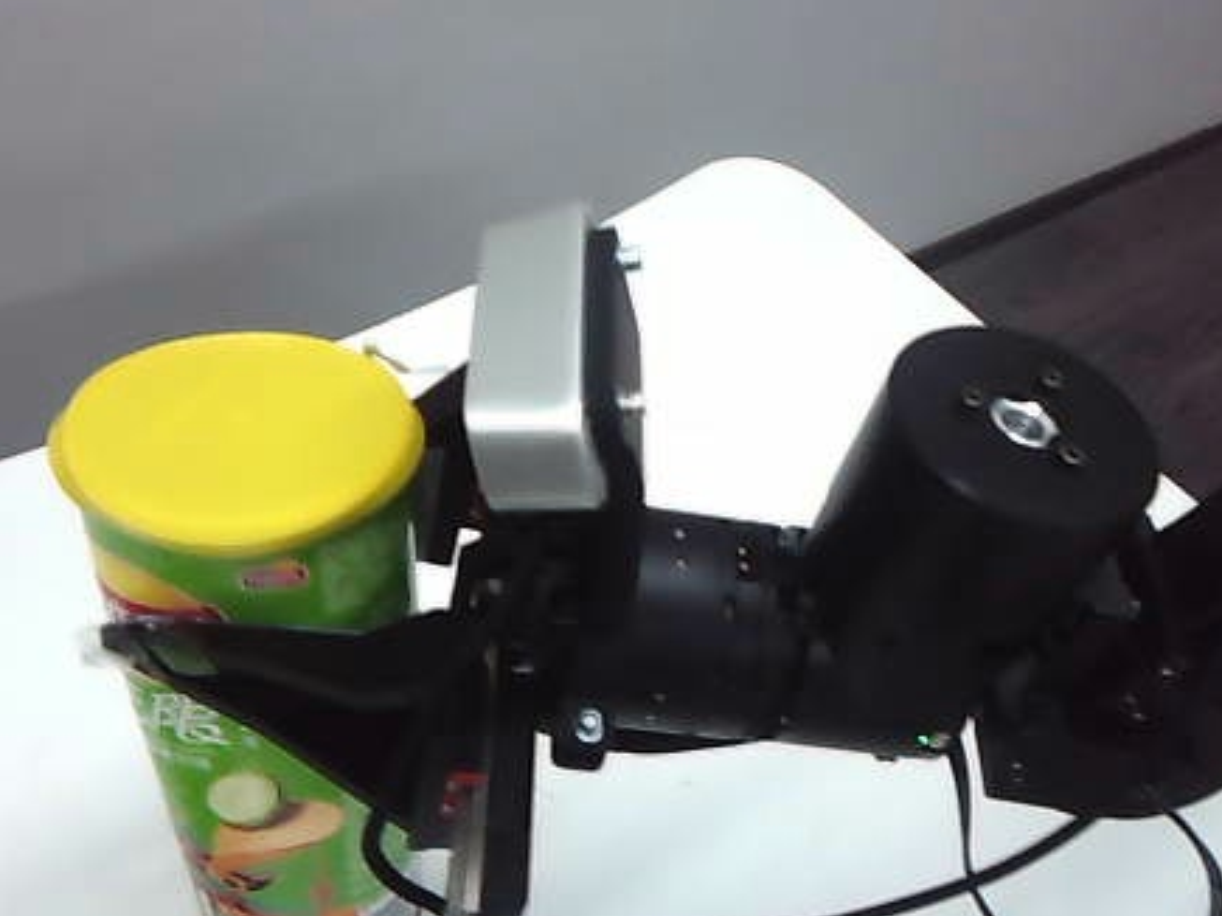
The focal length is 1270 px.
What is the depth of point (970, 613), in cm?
26.8
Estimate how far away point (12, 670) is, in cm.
45.4
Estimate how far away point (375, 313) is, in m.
1.119
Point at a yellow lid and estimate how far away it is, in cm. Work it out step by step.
Position in the image: (214, 442)
Opposite edges: (49, 443), (419, 443)
Size in pixels = 419 - 49 = 370 px
Actual size ~ 7.4 cm
Distance = focal length * actual size / size in pixels = 1270 * 7.4 / 370 = 25.4 cm
